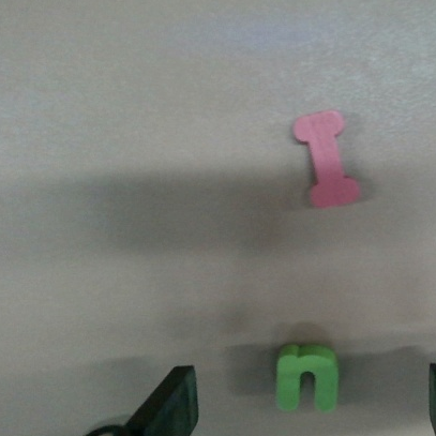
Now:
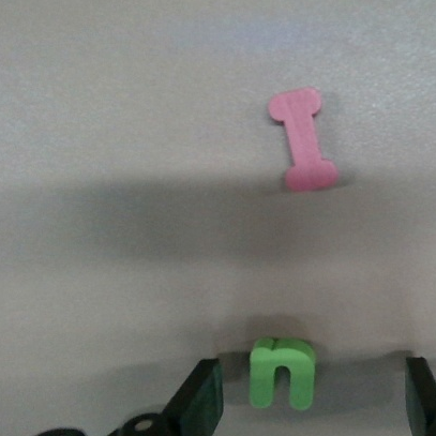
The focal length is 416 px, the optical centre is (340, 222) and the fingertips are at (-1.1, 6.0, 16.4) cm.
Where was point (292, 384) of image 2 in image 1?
[318, 388]
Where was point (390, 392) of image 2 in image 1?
[410, 383]
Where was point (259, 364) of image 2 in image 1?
[285, 371]
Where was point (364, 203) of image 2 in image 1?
[383, 216]
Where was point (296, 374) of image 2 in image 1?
[321, 379]
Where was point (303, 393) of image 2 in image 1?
[328, 396]
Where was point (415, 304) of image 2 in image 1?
[431, 300]
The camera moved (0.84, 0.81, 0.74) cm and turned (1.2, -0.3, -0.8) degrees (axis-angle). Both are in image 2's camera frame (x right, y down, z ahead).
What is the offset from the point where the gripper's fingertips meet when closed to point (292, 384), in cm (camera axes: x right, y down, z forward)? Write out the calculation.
In image 1: (318, 388)
Lens distortion: small
Corrected for the turn = (318, 388) rotated by (-1.2, 0.3, 0.8) degrees = (318, 398)
Shift in x = 318 - 292 = 26 px
Pixels from centre = 318 - 340 = -22 px
Depth = (focal length * move right - pixels from centre * move ahead) / shift = (416 * 0.84 - (-22) * 0.74) / 26 = (349.44 - (-16.28)) / 26 = 365.72 / 26 = 14.1 cm
Right of the camera = (x - centre x) * depth / focal length = (292 - 340) * 14.1 / 416 = -1.6 cm
Down from the camera = (y - centre y) * depth / focal length = (384 - 222) * 14.1 / 416 = 5.5 cm
From the fingertips = (right, down, depth) - fingertips = (-1.6, 5.5, 14.1) - (-1.1, 6.0, 16.4) = (-0.5, -0.5, -2.3) cm
Between the fingers? yes
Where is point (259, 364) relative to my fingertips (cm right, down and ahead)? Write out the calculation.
In image 1: (285, 371)
Lens distortion: small
Corrected for the turn = (285, 371) rotated by (-1.2, 0.3, 0.8) degrees = (285, 380)
Shift in x = 285 - 259 = 26 px
Pixels from centre = 285 - 340 = -55 px
Depth = (focal length * move right - pixels from centre * move ahead) / shift = (416 * 0.84 - (-55) * 0.74) / 26 = (349.44 - (-40.7)) / 26 = 390.14 / 26 = 15.0 cm
Right of the camera = (x - centre x) * depth / focal length = (259 - 340) * 15.0 / 416 = -2.9 cm
Down from the camera = (y - centre y) * depth / focal length = (364 - 222) * 15.0 / 416 = 5.1 cm
From the fingertips = (right, down, depth) - fingertips = (-2.9, 5.1, 15.0) - (-1.1, 6.0, 16.4) = (-1.8, -0.9, -1.4) cm
Between the fingers? yes
